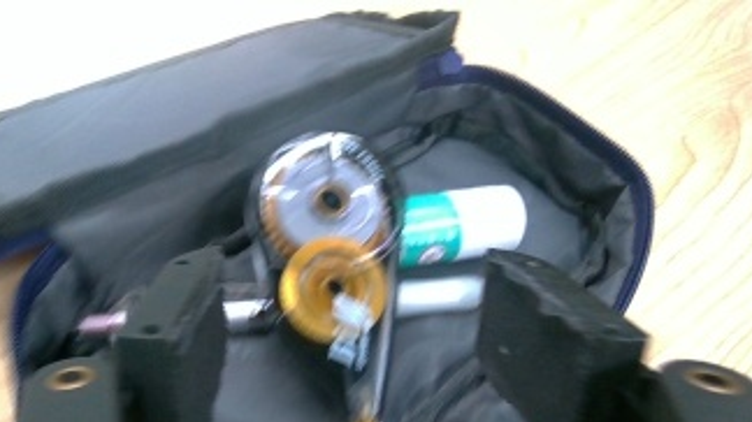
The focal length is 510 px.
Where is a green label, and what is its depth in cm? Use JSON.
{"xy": [428, 228], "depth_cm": 17.5}
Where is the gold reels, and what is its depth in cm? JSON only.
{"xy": [335, 253], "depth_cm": 14.5}
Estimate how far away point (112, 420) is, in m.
0.06
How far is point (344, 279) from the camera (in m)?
0.14
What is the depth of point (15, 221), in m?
0.14
